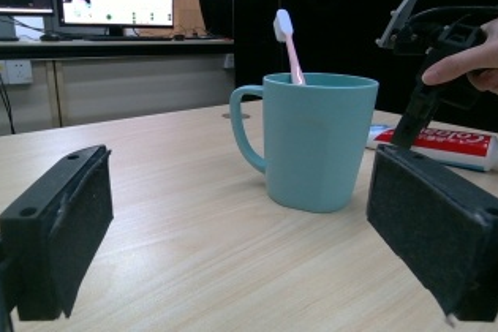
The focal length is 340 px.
The estimated width of the teal cup is 11.0 centimeters.
The toothbrush is at a depth of 32.1 centimeters.
A string stretched from the toothbrush at [283, 27] to the teal cup at [318, 114] would measure 12.1 centimeters.
The camera sees the teal cup at a depth of 23.9 centimeters.
